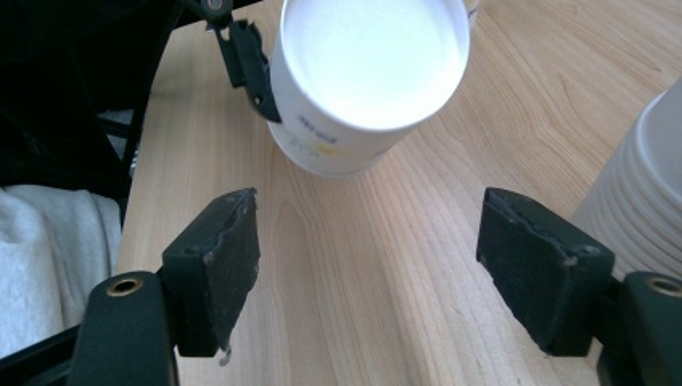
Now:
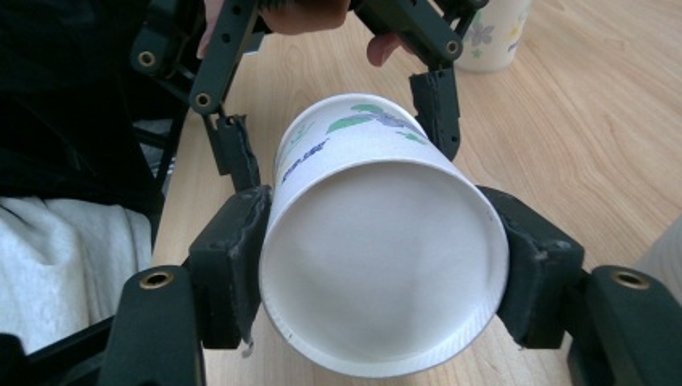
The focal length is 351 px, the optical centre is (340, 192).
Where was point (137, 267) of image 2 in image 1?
[107, 249]
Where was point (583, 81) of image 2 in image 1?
[539, 44]
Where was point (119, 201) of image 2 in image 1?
[85, 187]
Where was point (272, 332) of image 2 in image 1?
hidden
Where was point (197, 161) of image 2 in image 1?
[163, 139]
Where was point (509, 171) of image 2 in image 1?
[470, 131]
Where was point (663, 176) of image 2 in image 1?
[610, 128]
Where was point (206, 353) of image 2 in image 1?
hidden
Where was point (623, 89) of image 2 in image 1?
[575, 50]
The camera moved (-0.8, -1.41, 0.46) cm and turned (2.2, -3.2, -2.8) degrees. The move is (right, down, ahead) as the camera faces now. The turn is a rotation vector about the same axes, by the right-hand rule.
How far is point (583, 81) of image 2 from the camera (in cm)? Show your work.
In image 1: (539, 44)
Lens distortion: small
Corrected for the turn = (539, 44) rotated by (-2.2, 3.2, 2.8) degrees = (569, 65)
Parallax in y = 65 - 81 = -16 px
Pixels from centre = 65 - 192 = -127 px
Depth = (focal length × move down - pixels from centre × move ahead) / parallax = (351 × (-1.41) - (-127) × 0.46) / (-16) = (-494.91 - (-58.42)) / (-16) = -436.49 / (-16) = 27.3 cm
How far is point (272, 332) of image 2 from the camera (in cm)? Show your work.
In image 1: hidden, so can't triangulate
Estimated depth ≈ 20.6 cm
